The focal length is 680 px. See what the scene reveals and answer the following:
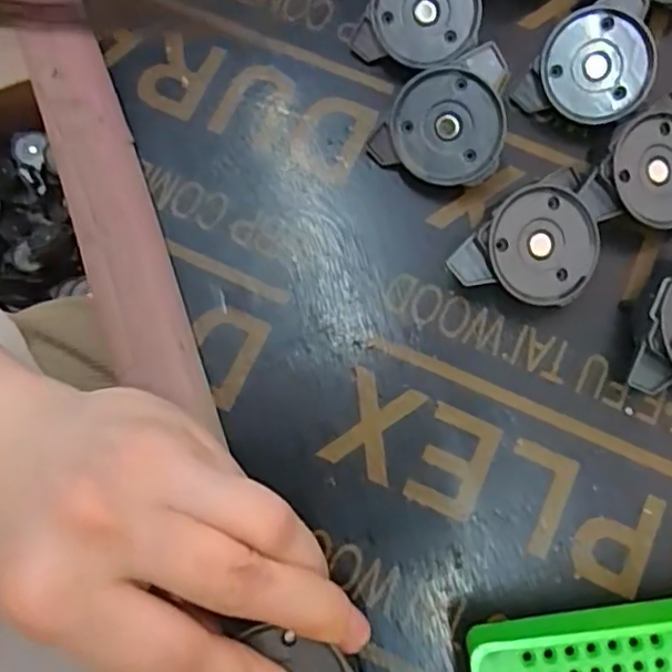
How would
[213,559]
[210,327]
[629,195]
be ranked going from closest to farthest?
[213,559], [629,195], [210,327]

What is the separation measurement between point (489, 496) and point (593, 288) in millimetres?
88

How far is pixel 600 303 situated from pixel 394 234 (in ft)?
0.277

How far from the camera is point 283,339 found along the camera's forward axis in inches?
10.22

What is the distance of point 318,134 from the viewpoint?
0.902 feet

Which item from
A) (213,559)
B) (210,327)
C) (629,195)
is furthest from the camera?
(210,327)

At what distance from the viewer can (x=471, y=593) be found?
0.783 feet

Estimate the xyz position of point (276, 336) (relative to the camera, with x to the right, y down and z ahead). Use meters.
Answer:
(-0.022, 0.000, 0.260)

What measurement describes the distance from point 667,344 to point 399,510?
11.0 cm

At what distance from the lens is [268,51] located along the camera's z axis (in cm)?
28.5

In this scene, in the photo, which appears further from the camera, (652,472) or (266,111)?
(266,111)

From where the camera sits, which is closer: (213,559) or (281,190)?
(213,559)

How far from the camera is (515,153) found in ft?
0.869

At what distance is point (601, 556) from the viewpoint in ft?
0.774

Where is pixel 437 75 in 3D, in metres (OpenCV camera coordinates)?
(0.038, -0.097, 0.245)

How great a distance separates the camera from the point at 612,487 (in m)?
0.240

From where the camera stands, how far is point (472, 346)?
254 mm

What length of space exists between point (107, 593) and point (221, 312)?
0.109m

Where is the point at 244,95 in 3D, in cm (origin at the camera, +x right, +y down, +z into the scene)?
(-3.8, -10.0, 28.3)

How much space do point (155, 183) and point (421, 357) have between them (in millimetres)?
127

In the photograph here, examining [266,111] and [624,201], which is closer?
[624,201]

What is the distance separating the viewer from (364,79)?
0.278 metres

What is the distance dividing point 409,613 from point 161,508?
0.319 feet
